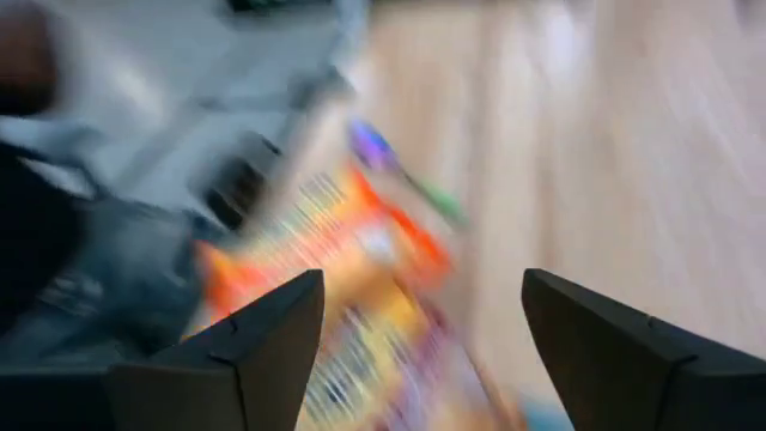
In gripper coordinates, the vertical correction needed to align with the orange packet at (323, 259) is 4.9cm down.
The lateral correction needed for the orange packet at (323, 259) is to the left.
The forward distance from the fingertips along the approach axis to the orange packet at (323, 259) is 11.2cm.
